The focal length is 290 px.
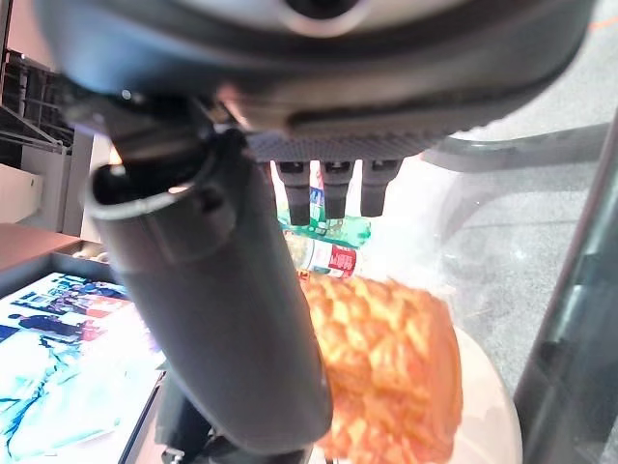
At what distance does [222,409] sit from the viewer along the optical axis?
0.249 feet

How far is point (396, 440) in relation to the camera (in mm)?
110

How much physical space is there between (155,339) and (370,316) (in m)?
0.081

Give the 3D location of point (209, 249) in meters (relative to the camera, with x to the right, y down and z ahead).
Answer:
(-0.019, 0.002, 0.055)

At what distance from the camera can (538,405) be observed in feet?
0.723

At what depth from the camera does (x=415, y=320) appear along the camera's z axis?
0.118 m

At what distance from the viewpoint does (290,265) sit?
0.076 metres

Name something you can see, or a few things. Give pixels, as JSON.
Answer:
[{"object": "plate", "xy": [488, 417]}, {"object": "pineapple", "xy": [386, 359]}]

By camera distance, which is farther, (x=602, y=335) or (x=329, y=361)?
(x=602, y=335)

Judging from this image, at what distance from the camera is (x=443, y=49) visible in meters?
0.046

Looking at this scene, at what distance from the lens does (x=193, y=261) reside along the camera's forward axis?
0.179 ft

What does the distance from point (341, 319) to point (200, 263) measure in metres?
0.078

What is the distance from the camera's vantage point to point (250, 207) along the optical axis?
6.0 cm

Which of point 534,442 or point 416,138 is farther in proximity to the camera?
point 534,442

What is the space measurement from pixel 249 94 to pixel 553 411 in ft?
0.944

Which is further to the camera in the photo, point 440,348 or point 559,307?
point 559,307

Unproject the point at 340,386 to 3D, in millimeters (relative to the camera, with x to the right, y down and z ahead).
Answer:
(12, 54, 109)

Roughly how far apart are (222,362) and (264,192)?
0.134 ft
